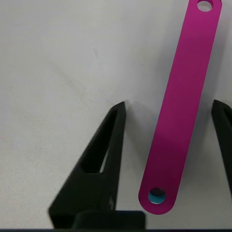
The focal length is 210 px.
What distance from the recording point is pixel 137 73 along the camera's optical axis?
133 mm

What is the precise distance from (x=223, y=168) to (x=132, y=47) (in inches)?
3.71

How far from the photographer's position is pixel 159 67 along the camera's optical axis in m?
0.131

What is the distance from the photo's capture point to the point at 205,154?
0.384ft

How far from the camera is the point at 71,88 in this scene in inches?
5.54

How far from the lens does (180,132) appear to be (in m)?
0.110

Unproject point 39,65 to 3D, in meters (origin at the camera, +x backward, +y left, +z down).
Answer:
(-0.147, 0.049, -0.033)

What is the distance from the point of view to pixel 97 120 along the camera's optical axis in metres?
0.134

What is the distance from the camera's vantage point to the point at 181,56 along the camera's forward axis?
11.6 cm

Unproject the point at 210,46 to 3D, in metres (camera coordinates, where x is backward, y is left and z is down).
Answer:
(-0.114, -0.054, -0.040)

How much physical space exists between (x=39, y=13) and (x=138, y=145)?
4.42 inches

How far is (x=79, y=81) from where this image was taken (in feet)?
0.460

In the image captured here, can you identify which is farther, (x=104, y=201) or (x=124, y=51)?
(x=124, y=51)

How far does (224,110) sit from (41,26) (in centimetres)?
13.1

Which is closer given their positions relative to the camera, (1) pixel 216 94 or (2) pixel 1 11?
(1) pixel 216 94

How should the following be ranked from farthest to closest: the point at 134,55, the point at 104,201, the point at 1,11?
the point at 1,11 → the point at 134,55 → the point at 104,201

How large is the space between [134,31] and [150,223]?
0.119 m
